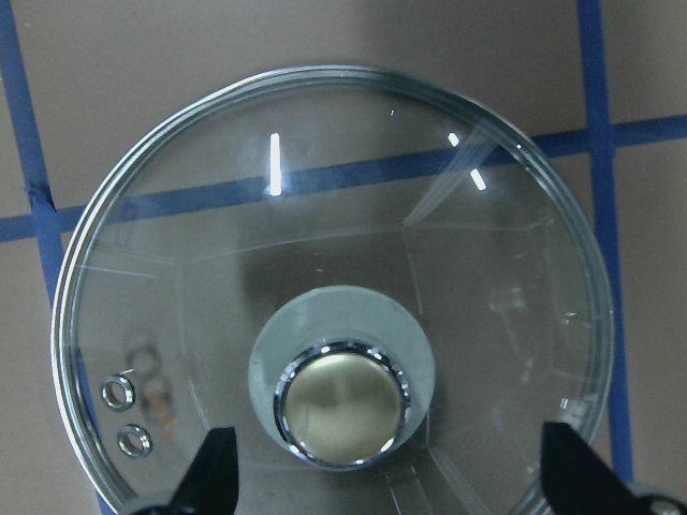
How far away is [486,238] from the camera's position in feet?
0.707

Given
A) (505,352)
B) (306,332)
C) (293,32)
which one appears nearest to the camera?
(306,332)

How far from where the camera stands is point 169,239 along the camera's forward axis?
0.211 metres

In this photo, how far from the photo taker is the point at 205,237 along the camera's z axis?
0.211 metres

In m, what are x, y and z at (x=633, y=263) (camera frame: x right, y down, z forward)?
(0.127, 0.003, 0.220)

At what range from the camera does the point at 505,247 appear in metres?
0.216

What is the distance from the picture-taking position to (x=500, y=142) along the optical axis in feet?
0.690

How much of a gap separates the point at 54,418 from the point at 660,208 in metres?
0.283

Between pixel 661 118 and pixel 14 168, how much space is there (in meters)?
0.274

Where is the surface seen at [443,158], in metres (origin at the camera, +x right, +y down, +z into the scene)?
(0.041, -0.042, 0.211)

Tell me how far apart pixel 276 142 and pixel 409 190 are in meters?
0.060

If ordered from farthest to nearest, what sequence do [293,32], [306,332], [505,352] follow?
[505,352]
[293,32]
[306,332]

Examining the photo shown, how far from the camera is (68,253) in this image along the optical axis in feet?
0.690

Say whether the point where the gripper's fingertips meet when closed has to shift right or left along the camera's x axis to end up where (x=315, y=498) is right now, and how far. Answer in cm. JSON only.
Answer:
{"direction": "left", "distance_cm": 2.7}

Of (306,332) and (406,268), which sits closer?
(306,332)

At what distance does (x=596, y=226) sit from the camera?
8.56 inches

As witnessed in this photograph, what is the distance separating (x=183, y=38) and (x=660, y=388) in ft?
0.852

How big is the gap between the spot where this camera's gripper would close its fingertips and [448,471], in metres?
0.087

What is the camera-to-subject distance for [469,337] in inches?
8.70

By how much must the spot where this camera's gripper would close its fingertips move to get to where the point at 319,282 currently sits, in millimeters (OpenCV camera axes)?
(-24, -47, 55)

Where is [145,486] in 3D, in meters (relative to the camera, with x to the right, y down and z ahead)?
(-0.092, 0.105, 0.225)

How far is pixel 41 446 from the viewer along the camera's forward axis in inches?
8.71

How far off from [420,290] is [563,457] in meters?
0.098

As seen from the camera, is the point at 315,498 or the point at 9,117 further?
the point at 315,498

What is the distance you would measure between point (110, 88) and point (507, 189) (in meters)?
0.171

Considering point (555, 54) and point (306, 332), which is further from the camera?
point (555, 54)

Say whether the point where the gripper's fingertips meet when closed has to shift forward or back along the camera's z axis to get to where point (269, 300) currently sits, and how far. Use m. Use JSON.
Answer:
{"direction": "forward", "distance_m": 0.055}
